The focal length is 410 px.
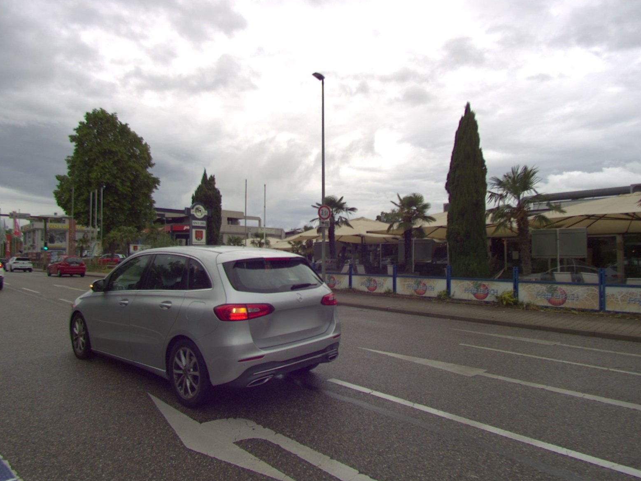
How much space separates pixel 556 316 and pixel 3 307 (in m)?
15.0

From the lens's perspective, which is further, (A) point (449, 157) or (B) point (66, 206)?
(B) point (66, 206)

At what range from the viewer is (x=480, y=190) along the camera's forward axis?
47.9 feet

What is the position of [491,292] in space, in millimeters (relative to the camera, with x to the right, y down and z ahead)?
(5073, 1503, 12481)

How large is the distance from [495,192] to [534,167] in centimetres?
134

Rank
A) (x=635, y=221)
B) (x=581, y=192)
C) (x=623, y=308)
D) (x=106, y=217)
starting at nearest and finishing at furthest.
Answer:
(x=623, y=308) < (x=635, y=221) < (x=581, y=192) < (x=106, y=217)

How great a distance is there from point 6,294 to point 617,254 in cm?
2643

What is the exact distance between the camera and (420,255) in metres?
16.8

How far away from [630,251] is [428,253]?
10732 millimetres

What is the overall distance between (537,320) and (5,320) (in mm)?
12267

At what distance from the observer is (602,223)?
19.3 meters

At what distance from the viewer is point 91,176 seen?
143 feet

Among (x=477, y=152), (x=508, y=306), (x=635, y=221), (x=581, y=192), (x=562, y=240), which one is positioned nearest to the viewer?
(x=508, y=306)

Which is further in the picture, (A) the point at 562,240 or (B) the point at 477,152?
(B) the point at 477,152

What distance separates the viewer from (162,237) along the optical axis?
93.9 ft

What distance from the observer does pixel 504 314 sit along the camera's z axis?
35.3 ft

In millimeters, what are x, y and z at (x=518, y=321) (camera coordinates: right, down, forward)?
(4663, 1845, 9930)

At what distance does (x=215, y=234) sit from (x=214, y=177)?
14.0ft

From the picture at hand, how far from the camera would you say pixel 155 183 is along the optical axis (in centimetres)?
4892

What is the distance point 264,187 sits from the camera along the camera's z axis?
2077 centimetres

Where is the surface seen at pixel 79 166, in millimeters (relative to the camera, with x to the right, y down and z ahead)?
(-27258, -8064, 45155)

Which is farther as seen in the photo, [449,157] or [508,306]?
[449,157]

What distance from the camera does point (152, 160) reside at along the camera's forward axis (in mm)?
50268
